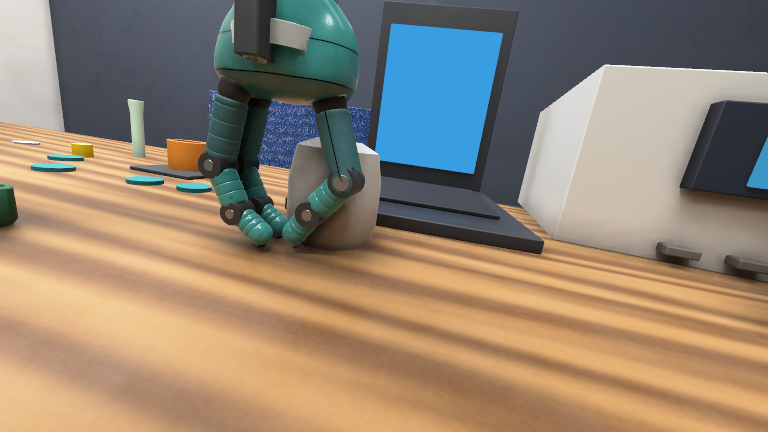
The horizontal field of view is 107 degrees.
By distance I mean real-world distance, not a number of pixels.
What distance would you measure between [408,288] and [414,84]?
1.634 ft

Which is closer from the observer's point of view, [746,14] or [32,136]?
[32,136]

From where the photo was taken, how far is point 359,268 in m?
0.194

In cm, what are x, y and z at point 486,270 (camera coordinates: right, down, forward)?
(8.0, 4.2, 22.2)

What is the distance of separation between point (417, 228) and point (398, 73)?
40.2cm

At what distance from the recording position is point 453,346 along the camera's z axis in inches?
5.04

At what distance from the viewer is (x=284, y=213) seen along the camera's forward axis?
0.984 ft

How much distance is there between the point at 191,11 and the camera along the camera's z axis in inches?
51.61

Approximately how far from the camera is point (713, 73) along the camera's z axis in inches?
10.91

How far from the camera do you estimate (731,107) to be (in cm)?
26.5

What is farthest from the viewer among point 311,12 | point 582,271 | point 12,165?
point 12,165

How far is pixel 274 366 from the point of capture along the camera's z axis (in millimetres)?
104

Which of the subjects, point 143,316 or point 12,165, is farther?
point 12,165

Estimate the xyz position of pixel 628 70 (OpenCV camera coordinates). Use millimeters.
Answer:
(253, -151, 296)

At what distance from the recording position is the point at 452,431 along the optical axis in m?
0.089

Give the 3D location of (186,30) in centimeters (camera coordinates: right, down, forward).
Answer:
(-92.2, -86.6, 133.5)

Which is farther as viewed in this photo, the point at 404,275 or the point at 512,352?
the point at 404,275

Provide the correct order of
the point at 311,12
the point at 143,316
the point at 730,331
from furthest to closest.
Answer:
1. the point at 730,331
2. the point at 311,12
3. the point at 143,316

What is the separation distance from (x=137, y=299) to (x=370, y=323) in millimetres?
106

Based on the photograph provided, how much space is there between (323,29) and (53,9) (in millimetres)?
2318

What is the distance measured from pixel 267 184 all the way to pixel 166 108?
1441 mm

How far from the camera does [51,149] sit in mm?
486

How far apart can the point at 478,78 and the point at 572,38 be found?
79.1 centimetres
